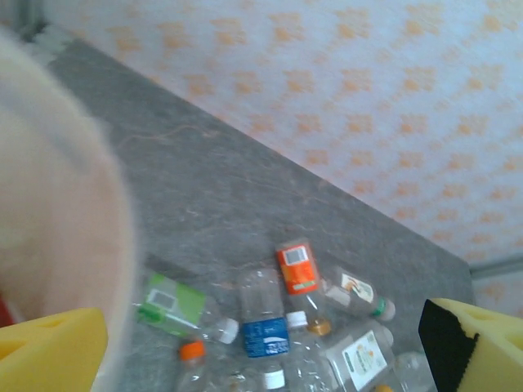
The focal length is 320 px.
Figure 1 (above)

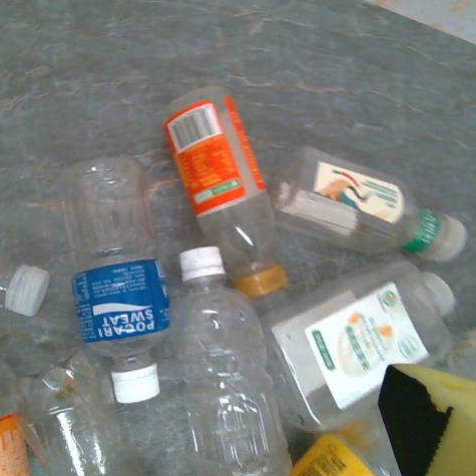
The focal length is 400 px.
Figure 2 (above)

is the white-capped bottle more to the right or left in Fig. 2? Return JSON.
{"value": "right"}
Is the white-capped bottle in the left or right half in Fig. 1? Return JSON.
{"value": "left"}
